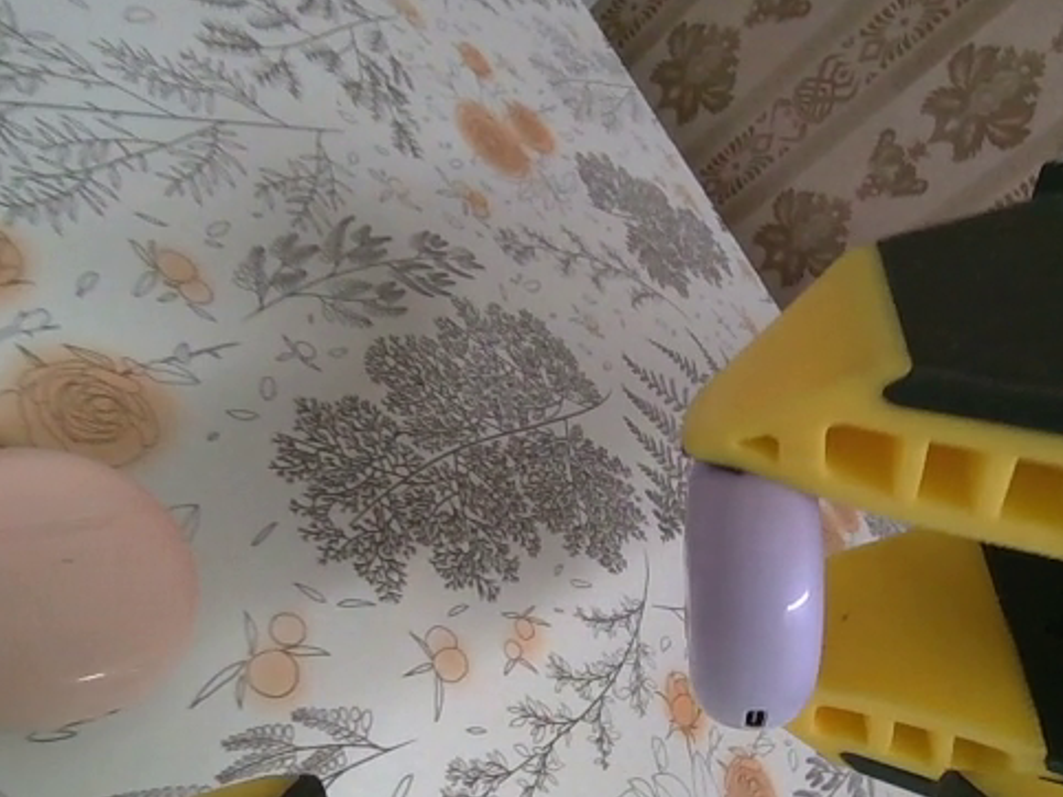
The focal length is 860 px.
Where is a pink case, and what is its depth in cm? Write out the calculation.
Position in the image: (36, 588)
Edge pixels: (51, 452), (51, 727)
Span in pixels = 727 - 452 = 275 px
True span ≈ 4.7 cm
Depth = focal length × true span / span in pixels = 860 × 4.7 / 275 = 14.7 cm
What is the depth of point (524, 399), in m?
0.296
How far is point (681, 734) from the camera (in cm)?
27.2
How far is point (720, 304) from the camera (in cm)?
47.5
